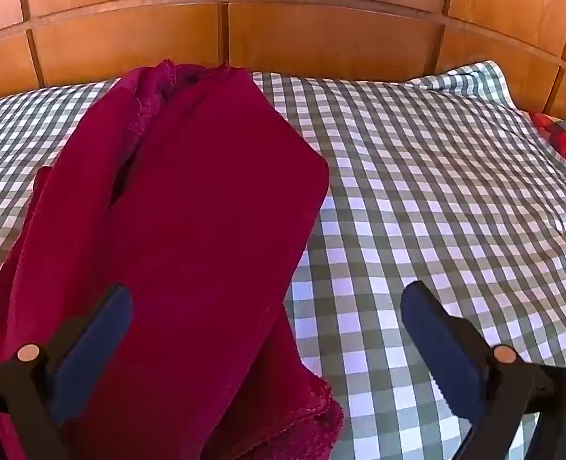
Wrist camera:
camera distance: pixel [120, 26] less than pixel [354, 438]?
no
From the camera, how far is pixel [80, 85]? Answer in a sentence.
The depth is 46.3cm.
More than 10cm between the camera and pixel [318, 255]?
yes
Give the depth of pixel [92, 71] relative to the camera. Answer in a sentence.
The camera is 46.3cm from pixel [92, 71].
